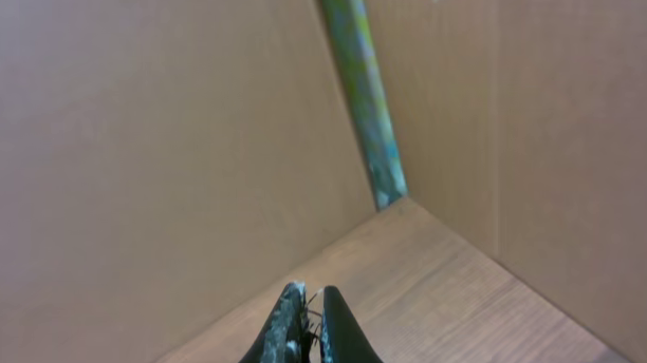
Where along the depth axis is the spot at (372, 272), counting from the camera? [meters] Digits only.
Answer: 0.594
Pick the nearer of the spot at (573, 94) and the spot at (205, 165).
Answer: spot at (573, 94)
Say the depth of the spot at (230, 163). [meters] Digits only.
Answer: 0.495
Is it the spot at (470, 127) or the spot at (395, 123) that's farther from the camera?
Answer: spot at (395, 123)
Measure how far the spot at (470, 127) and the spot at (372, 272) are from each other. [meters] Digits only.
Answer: 0.300
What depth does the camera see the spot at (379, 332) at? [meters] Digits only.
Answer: 0.513
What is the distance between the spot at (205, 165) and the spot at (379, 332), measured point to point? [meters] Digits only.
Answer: 0.353
